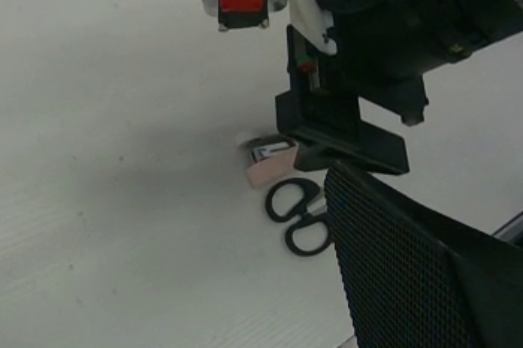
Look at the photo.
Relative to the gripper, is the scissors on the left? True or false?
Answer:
False.
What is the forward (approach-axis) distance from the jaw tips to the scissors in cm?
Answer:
Still 17.1 cm.
